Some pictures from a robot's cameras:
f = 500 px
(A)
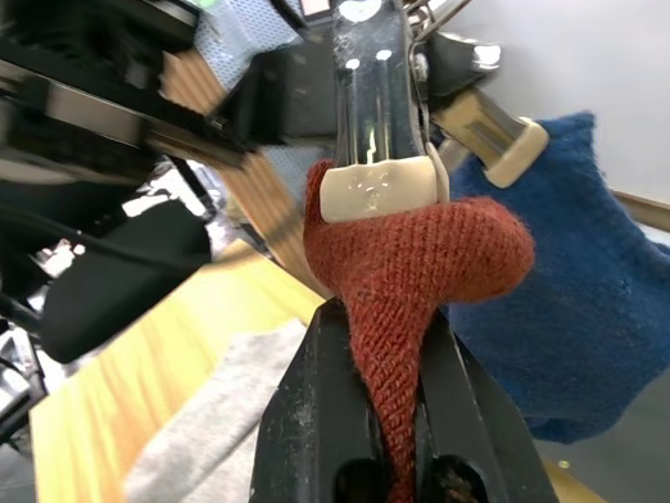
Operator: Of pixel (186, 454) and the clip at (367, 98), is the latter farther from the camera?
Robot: No
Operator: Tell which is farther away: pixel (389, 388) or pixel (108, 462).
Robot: Pixel (108, 462)
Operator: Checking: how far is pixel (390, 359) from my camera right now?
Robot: 7 centimetres
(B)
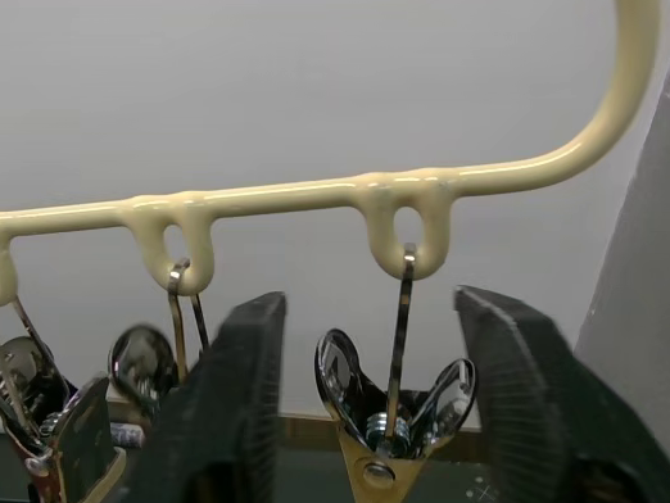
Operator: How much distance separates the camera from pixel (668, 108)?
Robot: 73 centimetres
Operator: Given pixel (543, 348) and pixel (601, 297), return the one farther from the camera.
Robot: Pixel (601, 297)
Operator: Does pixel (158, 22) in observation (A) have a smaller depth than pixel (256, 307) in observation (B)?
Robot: No
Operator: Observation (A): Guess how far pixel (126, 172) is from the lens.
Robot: 12 centimetres
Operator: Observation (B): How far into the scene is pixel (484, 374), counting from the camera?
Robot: 9 centimetres
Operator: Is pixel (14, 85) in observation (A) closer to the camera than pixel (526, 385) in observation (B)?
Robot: No
